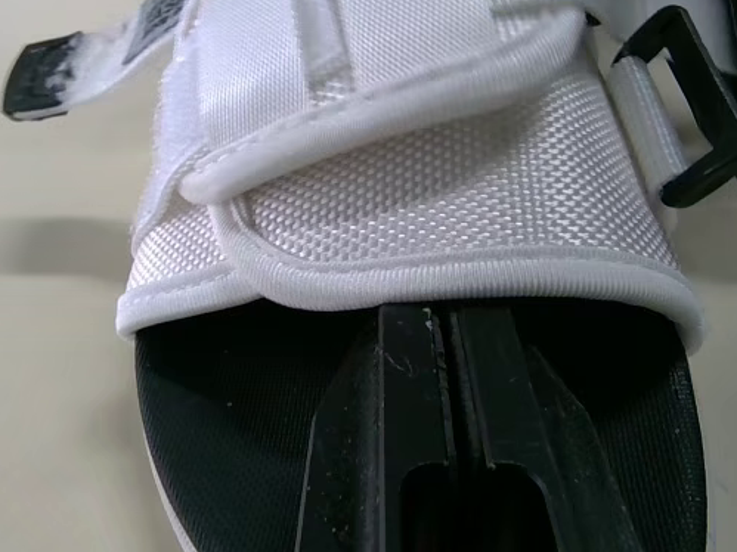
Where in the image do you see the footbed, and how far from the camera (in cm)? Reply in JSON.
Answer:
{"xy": [242, 483], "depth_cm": 9.3}

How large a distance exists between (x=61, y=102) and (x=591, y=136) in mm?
126

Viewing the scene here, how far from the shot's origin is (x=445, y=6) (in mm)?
86

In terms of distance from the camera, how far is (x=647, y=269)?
0.081m

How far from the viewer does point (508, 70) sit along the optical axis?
3.34 inches

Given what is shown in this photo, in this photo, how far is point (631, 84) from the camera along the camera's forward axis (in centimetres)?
11.3

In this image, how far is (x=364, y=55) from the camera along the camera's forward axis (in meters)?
0.086

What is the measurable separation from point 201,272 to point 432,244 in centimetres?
4.2

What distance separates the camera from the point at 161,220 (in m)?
0.107

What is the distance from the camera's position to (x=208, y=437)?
9.7 cm

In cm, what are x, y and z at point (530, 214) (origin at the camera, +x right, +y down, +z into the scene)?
(2.3, -0.9, 8.2)

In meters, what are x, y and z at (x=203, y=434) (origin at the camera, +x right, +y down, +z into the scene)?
(-0.027, 0.026, 0.098)

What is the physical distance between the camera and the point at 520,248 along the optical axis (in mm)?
79

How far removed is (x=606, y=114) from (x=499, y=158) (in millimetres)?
25

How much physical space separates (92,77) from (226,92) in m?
0.070
